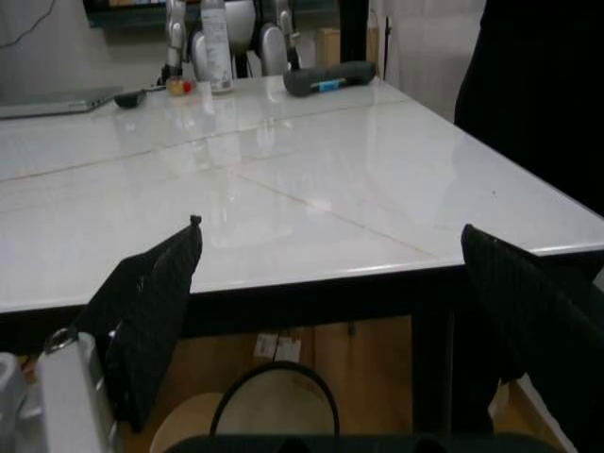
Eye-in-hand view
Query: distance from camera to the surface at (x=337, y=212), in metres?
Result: About 0.284 metres.
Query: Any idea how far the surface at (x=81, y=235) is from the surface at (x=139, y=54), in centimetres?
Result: About 250.5 centimetres.
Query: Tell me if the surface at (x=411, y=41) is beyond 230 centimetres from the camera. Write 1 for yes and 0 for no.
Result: 0
